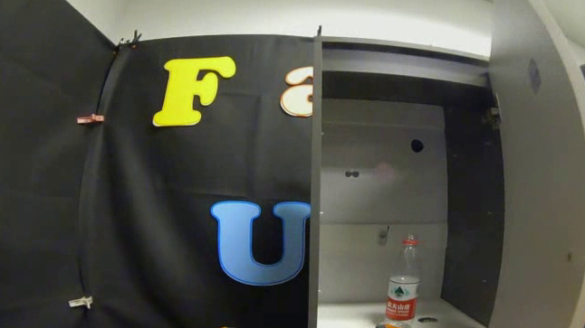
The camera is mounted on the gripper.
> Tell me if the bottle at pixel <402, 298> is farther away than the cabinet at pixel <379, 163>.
no
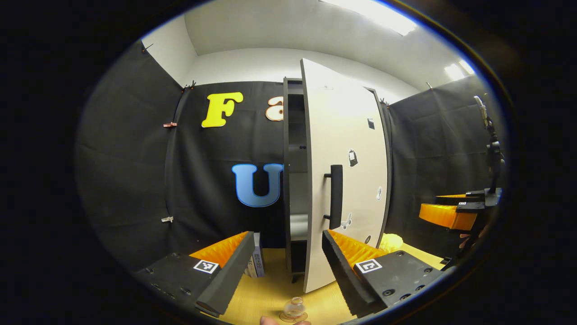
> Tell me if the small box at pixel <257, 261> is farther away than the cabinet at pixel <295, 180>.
no
